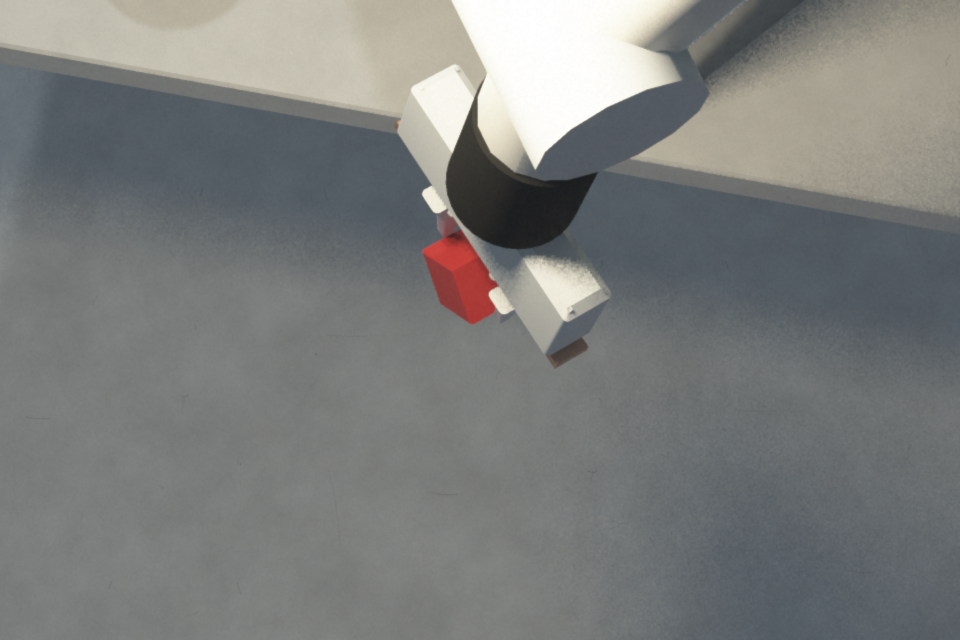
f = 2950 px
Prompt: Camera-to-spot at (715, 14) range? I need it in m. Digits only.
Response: 1.07

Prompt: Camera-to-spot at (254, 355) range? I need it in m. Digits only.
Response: 2.21

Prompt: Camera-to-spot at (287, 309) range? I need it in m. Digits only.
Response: 2.22

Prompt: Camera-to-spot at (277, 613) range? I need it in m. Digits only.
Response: 2.16

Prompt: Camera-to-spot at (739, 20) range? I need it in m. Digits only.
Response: 1.50

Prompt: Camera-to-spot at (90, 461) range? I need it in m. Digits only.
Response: 2.19

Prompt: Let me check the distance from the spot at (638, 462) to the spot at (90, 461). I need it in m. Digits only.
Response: 0.41

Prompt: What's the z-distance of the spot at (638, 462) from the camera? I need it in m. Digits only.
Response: 2.18

